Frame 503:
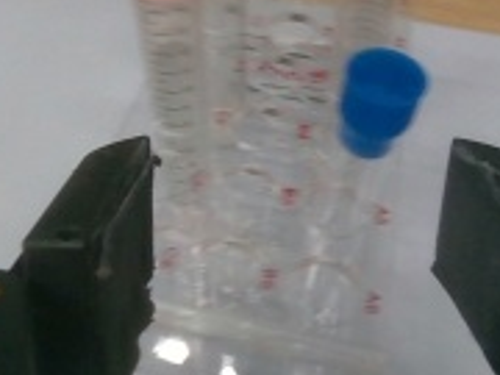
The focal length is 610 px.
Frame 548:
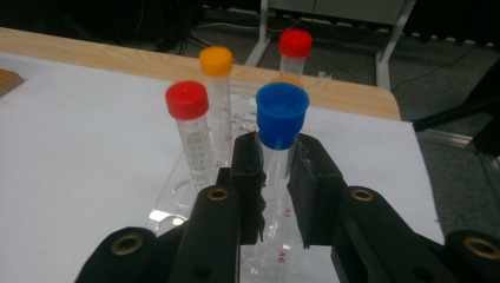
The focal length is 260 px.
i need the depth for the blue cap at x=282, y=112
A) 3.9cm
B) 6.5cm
B) 6.5cm
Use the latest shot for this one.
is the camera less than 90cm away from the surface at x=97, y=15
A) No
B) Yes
A) No
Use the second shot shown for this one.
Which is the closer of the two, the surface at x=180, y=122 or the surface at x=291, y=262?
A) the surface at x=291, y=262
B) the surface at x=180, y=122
B) the surface at x=180, y=122
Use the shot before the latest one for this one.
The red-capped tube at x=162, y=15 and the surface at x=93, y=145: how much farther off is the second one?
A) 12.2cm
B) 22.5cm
A) 12.2cm
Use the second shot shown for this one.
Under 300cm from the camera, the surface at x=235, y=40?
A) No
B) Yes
B) Yes
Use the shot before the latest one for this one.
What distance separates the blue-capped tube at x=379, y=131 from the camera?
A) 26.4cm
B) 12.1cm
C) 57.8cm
B) 12.1cm
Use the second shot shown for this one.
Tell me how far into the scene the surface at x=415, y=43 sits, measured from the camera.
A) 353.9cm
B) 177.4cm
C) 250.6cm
B) 177.4cm
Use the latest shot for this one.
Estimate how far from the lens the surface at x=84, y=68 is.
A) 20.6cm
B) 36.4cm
B) 36.4cm
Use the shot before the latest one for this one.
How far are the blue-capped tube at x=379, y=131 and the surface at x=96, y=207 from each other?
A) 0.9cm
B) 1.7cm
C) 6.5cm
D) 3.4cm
C) 6.5cm
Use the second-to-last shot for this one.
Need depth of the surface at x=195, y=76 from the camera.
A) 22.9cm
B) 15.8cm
B) 15.8cm
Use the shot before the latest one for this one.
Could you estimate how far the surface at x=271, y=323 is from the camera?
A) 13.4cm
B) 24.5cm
A) 13.4cm
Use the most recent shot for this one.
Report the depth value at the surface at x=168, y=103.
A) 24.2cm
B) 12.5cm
B) 12.5cm
